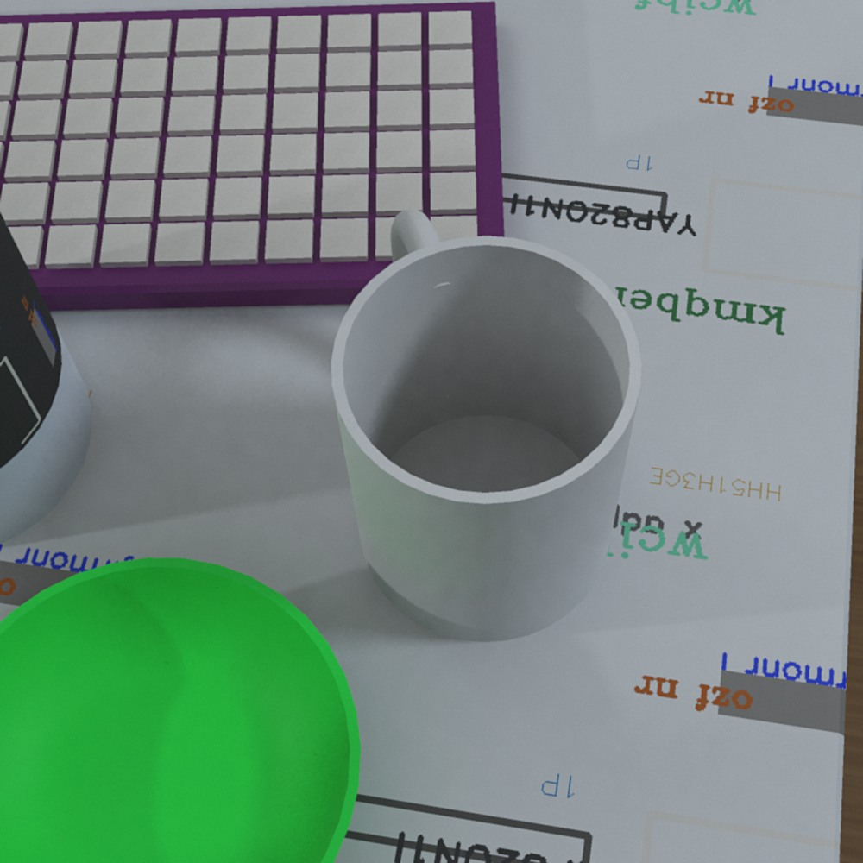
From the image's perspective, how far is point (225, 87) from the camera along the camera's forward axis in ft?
1.740

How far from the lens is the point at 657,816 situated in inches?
16.46

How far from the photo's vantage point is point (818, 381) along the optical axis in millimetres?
484

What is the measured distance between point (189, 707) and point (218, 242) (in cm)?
16.1

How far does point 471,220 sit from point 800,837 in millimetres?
227

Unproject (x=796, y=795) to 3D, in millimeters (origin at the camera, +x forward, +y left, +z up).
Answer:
(420, -107, -106)

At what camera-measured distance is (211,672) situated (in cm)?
43.7

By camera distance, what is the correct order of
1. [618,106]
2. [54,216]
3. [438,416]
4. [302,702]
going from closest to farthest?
[302,702], [438,416], [54,216], [618,106]

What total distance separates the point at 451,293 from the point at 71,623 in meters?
0.151

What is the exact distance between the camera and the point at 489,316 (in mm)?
423

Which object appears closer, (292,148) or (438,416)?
(438,416)

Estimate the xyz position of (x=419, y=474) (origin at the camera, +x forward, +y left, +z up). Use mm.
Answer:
(468, 4, -14)

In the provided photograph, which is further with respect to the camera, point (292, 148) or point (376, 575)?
point (292, 148)

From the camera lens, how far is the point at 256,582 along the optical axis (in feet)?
1.391

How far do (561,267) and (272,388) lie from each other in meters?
0.137

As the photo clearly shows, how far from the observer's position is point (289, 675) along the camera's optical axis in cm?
42.6

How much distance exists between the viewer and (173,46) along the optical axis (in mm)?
544

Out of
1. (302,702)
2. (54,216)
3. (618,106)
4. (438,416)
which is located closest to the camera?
(302,702)

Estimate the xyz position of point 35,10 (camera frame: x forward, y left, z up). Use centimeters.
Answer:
(57.4, 15.8, 16.8)

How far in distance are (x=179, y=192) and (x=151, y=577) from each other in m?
0.150

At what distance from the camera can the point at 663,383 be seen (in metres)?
0.486

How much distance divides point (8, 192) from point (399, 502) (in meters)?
0.223

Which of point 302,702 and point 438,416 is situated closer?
point 302,702
